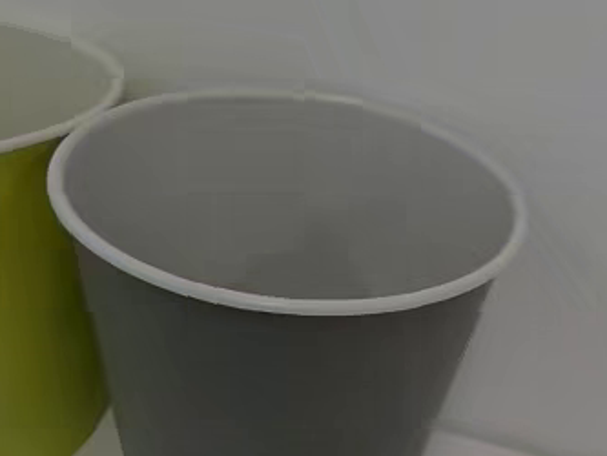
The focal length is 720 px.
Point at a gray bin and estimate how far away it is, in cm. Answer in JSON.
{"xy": [285, 349], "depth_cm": 25.3}
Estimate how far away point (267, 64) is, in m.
0.409
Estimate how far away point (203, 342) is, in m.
0.256
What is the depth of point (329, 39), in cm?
39.2
